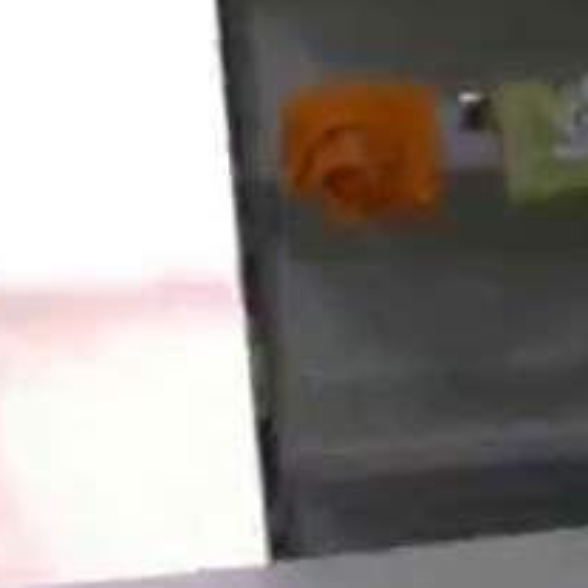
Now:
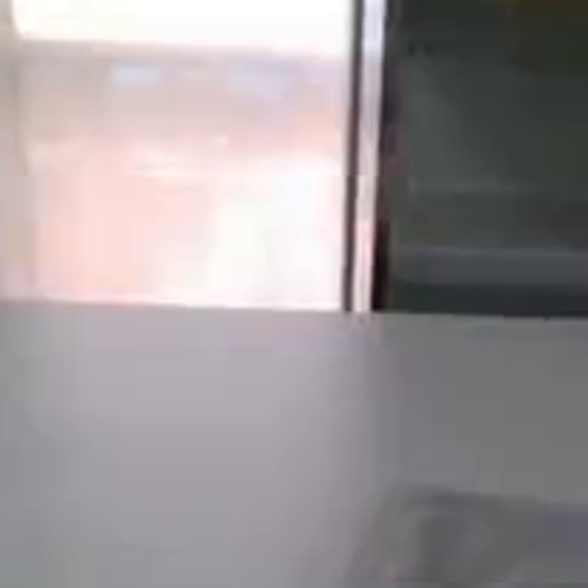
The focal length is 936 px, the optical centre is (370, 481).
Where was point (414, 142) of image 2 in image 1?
[307, 340]
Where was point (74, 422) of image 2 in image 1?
out of view
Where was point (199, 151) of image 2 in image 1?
[112, 368]
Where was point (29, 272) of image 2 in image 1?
out of view
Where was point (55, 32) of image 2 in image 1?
out of view
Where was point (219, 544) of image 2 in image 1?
out of view
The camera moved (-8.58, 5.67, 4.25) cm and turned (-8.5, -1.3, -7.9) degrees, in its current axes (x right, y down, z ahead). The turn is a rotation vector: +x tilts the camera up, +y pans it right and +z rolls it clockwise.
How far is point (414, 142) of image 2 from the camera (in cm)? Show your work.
In image 1: (307, 340)
Lens distortion: small
Corrected for the turn = (307, 340) rotated by (8.5, 1.3, 7.9) degrees = (357, 188)
Disparity in x = 357 - 414 = -57 px
Pixels from centre = 357 - 370 = -13 px
Depth = (focal length × move right - pixels from centre × move ahead) / disparity = (936 × (-8.58) - (-13) × 4.25) / (-57) = (-8030.88 - (-55.25)) / (-57) = -7975.63 / (-57) = 139.9 cm
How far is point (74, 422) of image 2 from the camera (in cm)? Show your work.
In image 1: out of view, so can't triangulate
Depth ≈ 40.3 cm
